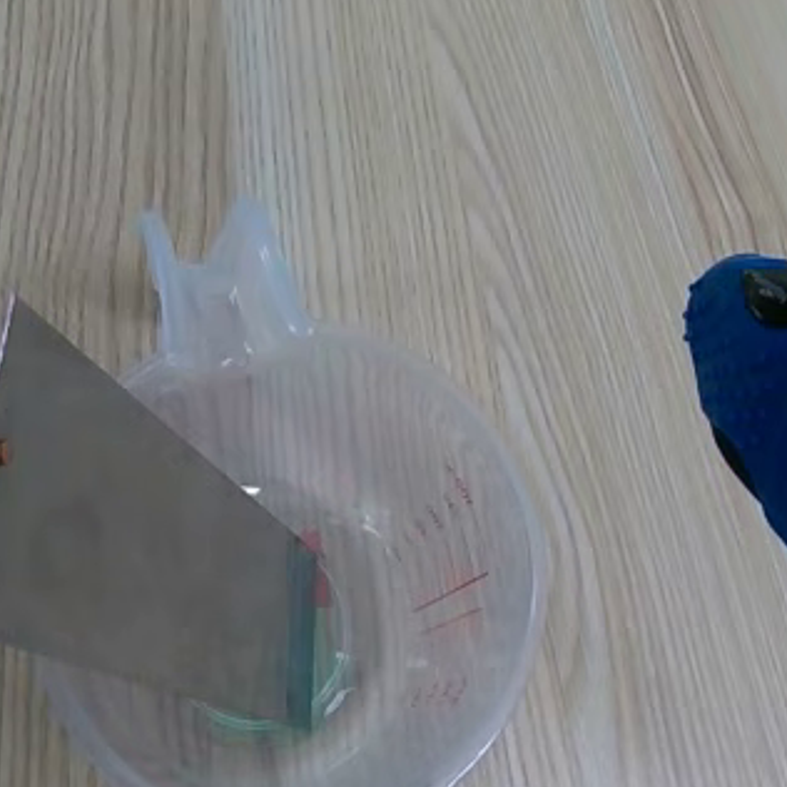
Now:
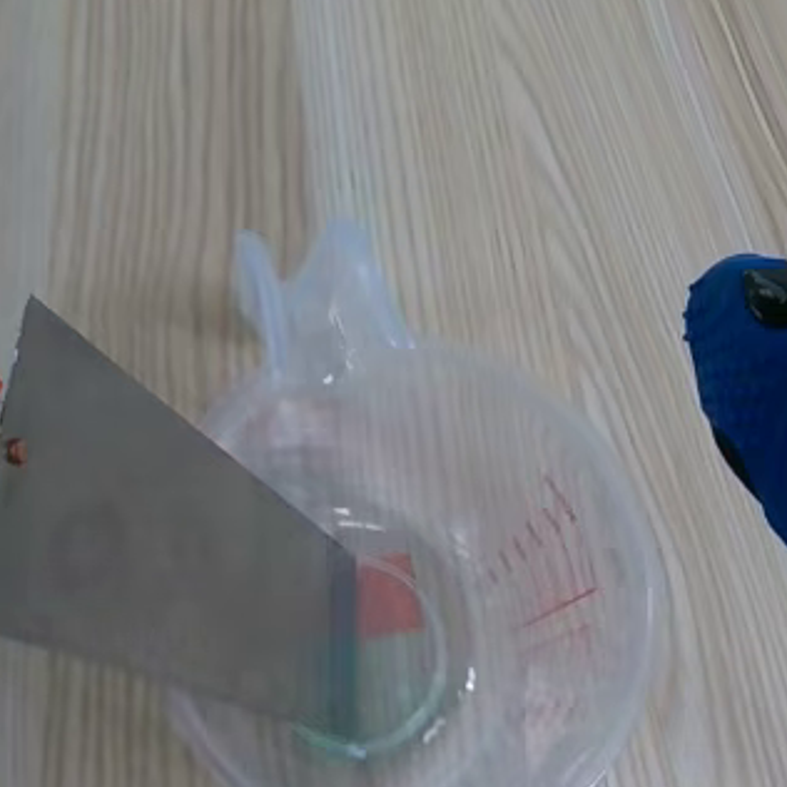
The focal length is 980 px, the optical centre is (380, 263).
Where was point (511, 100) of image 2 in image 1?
[440, 79]
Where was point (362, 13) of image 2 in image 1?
out of view
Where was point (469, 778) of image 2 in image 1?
[370, 754]
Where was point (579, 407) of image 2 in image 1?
[495, 386]
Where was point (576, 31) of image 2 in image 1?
[509, 9]
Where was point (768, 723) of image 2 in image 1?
[670, 699]
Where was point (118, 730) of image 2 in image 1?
[17, 708]
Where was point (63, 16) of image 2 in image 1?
out of view
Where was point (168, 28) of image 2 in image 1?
[92, 2]
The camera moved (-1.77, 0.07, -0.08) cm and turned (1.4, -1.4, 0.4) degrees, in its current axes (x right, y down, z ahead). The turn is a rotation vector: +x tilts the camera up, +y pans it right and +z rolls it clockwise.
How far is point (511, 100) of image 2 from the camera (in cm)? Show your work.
In image 1: (440, 79)
Lens distortion: small
With the camera's turn undone = (440, 79) rotated by (-1.4, 1.4, -0.4) degrees = (463, 103)
Shift in x = 463 - 511 = -48 px
Pixels from centre = 463 - 380 = 83 px
Depth = (focal length × move right - pixels from centre × move ahead) / shift = (980 × (-1.77) - 83 × (-0.08)) / (-48) = (-1734.6 - (-6.64)) / (-48) = -1727.96 / (-48) = 36.0 cm
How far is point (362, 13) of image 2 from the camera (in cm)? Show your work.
In image 1: out of view, so can't triangulate
Depth by eye ≈ 35.9 cm
